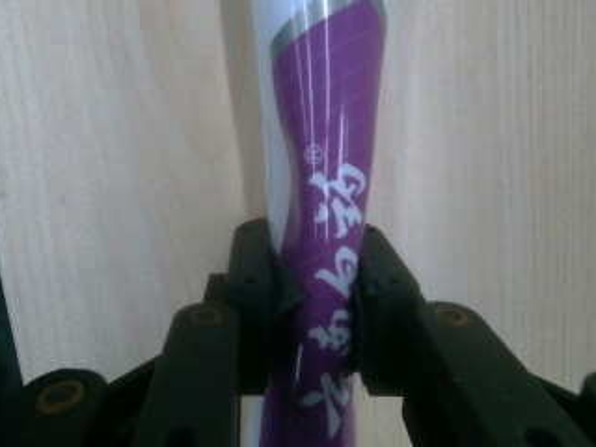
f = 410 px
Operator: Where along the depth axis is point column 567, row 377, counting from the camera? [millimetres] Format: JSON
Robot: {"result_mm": 135}
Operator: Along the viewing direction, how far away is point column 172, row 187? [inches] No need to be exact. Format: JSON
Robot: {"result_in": 4}
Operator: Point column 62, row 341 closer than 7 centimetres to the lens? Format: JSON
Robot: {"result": false}
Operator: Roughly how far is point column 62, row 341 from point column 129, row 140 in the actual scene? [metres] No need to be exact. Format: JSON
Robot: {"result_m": 0.06}
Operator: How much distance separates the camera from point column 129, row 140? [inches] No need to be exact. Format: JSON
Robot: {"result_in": 4}
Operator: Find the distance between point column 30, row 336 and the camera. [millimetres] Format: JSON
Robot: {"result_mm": 114}
